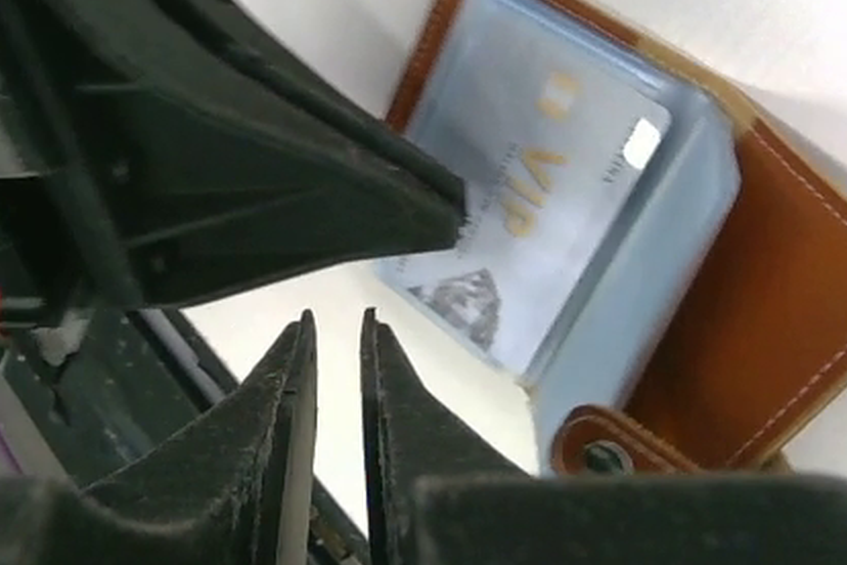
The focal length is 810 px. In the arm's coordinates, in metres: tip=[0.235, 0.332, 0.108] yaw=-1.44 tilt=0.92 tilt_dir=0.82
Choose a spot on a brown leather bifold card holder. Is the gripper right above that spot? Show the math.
Brown leather bifold card holder: pixel (805, 289)
Spot straight below the gripper: (555, 252)
Error right in the image ≈ 0.061 m
Error up in the image ≈ 0.001 m
Image right, in the arm's axes = (cos(yaw), sin(yaw)) = (cos(-1.44), sin(-1.44)) = (0.130, -0.991)
Image up, in the arm's axes = (-sin(yaw), cos(yaw)) = (0.991, 0.130)
Move = error right × image right + error up × image up = 0.061 × (0.130, -0.991) + 0.001 × (0.991, 0.130) = (0.009, -0.060) m
New position = tip + move = (0.235, 0.332) + (0.009, -0.060) = (0.244, 0.272) m
Length of the move = √(0.009² + (-0.060)²) = 0.061 m
Lined up (within 0.02 m)? 0.061 ≥ 0.02, so no
